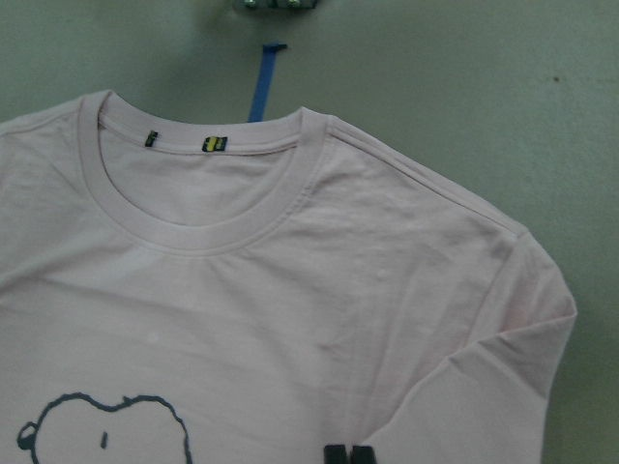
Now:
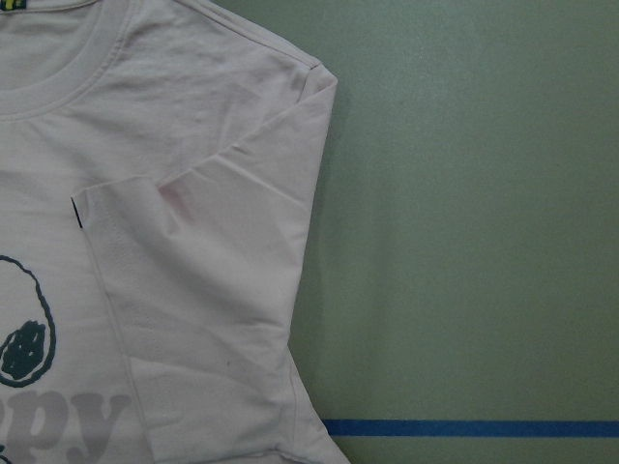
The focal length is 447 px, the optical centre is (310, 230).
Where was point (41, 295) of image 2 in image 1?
[188, 450]
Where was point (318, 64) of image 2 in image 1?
[525, 231]
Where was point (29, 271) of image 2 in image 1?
[181, 419]
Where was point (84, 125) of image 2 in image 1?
[260, 269]
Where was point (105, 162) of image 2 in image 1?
[275, 312]
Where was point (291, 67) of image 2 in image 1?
[493, 233]
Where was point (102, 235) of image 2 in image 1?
[260, 394]
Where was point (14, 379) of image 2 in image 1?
out of view
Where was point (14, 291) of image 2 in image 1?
[161, 439]
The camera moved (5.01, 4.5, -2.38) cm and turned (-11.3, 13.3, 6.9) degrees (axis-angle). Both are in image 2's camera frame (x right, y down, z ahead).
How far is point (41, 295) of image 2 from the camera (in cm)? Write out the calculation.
Match in image 1: (188, 450)
Lens distortion: small
Corrected for the turn = (188, 450) rotated by (11.3, -13.3, -6.9) degrees = (105, 381)
Parallax in y = 381 - 295 = 86 px
Pixels from centre = 381 - 230 = 151 px
Depth = (focal length * move down - pixels from centre * move ahead) / parallax = (447 * 4.5 - 151 * (-2.38)) / 86 = (2011.5 - (-359.38)) / 86 = 2370.88 / 86 = 27.6 cm
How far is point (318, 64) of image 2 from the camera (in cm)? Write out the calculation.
Match in image 1: (525, 231)
Lens distortion: small
Corrected for the turn = (525, 231) rotated by (11.3, -13.3, -6.9) degrees = (405, 126)
Parallax in x = 405 - 318 = 87 px
Pixels from centre = 405 - 310 = 95 px
Depth = (focal length * move right - pixels from centre * move ahead) / parallax = (447 * 5.01 - 95 * (-2.38)) / 87 = (2239.47 - (-226.1)) / 87 = 2465.57 / 87 = 28.3 cm
